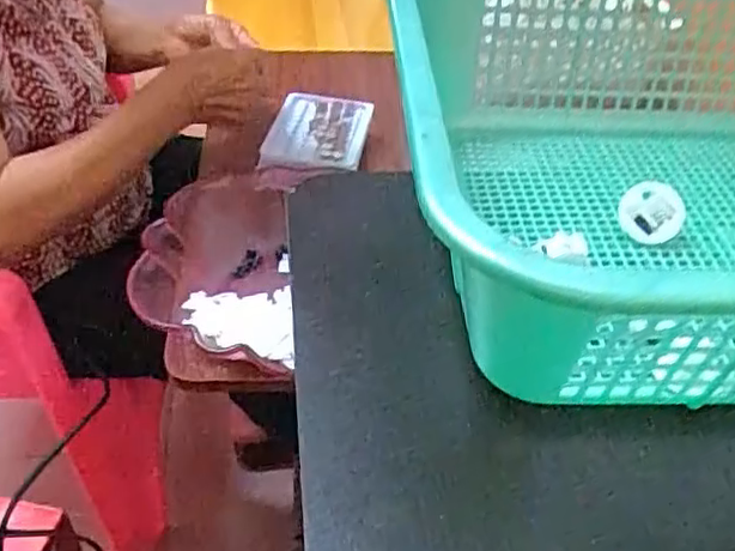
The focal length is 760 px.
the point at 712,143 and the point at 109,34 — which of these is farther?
the point at 109,34

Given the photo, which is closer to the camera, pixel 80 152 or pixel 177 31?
pixel 80 152

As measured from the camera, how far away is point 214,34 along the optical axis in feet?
2.771

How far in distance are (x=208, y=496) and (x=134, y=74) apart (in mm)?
672

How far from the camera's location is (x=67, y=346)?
868 millimetres

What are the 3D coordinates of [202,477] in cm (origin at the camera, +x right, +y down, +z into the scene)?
(-26.7, 32.7, 123.6)

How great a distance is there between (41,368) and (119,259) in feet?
0.561

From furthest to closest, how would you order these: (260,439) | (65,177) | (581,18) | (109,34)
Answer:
(260,439) → (109,34) → (65,177) → (581,18)

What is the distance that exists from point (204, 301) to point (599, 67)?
0.372 m

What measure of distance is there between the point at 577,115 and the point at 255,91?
37.0 centimetres

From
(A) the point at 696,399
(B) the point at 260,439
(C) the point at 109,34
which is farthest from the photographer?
(B) the point at 260,439

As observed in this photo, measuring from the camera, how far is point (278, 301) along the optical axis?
0.662 metres

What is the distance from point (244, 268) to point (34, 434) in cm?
45.6

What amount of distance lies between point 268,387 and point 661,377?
0.372m

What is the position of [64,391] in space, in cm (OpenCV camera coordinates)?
(-36.4, 13.9, 91.7)

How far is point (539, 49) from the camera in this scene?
1.550 feet

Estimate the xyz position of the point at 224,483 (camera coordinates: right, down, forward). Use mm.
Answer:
(-233, 338, 1242)

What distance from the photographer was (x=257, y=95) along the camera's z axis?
2.523 feet

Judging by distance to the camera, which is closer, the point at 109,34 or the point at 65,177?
the point at 65,177

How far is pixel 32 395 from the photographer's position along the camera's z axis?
921mm

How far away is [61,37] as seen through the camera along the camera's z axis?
840 mm

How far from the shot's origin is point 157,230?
2.169 feet

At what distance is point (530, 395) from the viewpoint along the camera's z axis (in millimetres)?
320
